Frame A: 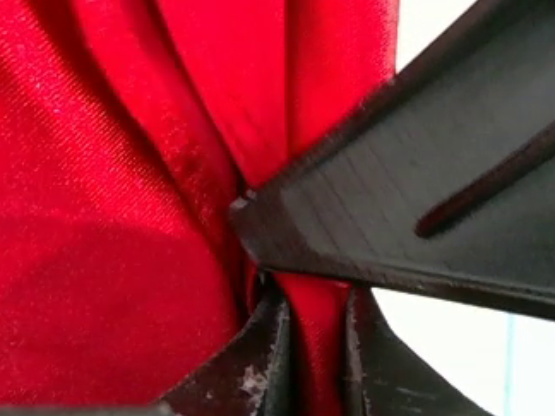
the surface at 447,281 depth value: 4.3 in
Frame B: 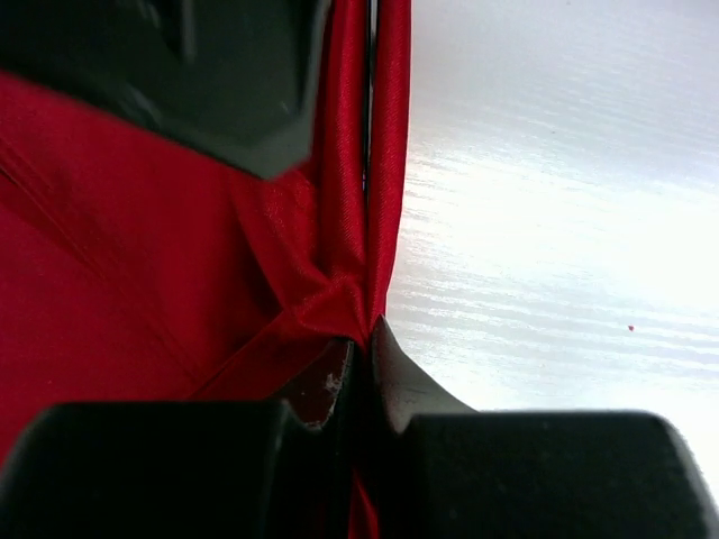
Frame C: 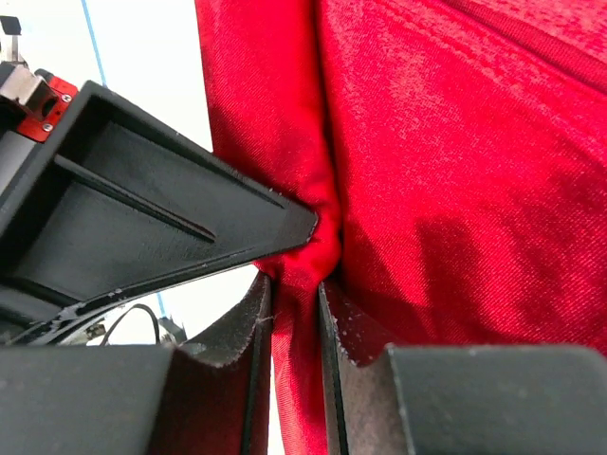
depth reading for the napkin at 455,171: 3.7 in
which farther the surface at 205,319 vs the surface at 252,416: the surface at 205,319
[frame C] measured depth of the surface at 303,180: 4.9 in
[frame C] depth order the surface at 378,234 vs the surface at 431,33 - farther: the surface at 378,234
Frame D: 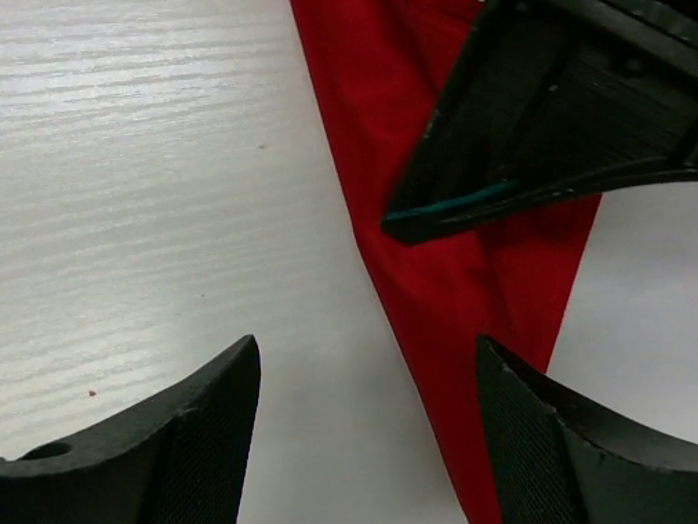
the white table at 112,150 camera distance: 6.8 in
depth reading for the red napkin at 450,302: 7.2 in
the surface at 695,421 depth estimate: 8.5 in
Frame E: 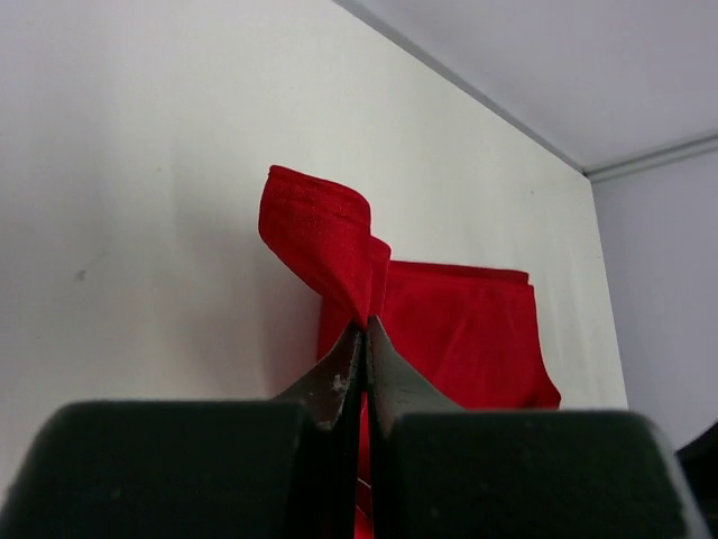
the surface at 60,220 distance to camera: 6.5 in
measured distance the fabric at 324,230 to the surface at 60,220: 4.3 in
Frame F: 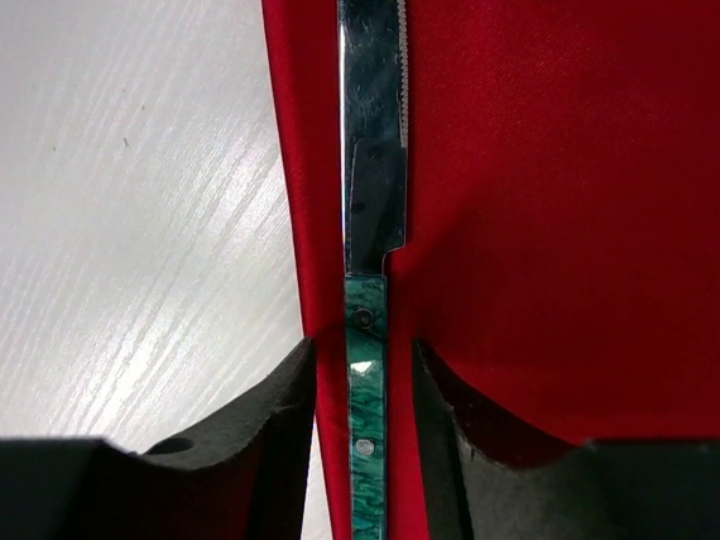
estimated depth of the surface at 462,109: 4.8 in
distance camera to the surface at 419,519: 6.9 in
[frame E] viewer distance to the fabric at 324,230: 5.0 in
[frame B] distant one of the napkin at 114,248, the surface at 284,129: the napkin at 114,248
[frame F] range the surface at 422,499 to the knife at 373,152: 4.7 in
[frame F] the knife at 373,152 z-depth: 5.0 in
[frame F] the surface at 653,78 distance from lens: 4.4 in
